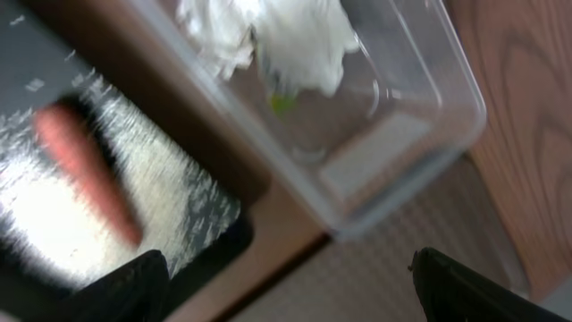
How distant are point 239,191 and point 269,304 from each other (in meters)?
0.144

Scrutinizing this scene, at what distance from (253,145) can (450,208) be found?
252 millimetres

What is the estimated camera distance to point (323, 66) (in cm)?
26.3

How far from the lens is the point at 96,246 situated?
0.262 metres

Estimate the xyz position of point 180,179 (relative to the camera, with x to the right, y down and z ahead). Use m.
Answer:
(-0.098, 0.016, 0.262)

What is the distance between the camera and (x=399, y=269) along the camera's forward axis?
36.0cm

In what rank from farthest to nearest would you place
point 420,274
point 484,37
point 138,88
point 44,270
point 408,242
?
point 408,242, point 484,37, point 44,270, point 138,88, point 420,274

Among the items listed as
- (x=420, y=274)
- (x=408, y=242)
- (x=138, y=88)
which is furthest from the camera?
(x=408, y=242)

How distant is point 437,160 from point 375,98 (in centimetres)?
10.5

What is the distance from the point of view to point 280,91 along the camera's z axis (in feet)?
0.864

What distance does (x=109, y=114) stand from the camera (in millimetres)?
233

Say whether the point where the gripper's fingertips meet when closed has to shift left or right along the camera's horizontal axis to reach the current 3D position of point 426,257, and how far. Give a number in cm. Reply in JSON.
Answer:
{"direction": "right", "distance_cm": 4.3}

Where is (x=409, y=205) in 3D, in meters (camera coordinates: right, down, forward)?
(0.140, 0.050, 0.334)

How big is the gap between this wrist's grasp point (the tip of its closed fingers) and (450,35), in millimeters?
175

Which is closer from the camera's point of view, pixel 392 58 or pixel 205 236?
pixel 392 58

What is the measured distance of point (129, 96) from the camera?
235 millimetres

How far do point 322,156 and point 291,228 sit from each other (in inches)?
3.31

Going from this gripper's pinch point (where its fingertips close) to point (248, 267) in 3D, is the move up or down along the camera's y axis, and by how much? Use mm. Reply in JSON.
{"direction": "down", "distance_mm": 80}

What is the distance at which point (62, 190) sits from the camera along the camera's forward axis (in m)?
0.241

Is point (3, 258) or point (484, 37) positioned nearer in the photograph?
point (3, 258)

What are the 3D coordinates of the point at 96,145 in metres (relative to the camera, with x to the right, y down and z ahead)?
(-0.154, -0.013, 0.232)

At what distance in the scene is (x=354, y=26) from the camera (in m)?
0.263

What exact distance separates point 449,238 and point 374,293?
0.383 ft

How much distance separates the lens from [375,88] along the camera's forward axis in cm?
28.4

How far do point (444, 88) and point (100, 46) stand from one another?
26.0 centimetres

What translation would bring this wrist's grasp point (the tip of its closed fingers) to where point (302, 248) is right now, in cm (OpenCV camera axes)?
(1.7, 6.1, 22.3)

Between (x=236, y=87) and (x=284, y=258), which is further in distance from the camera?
(x=284, y=258)
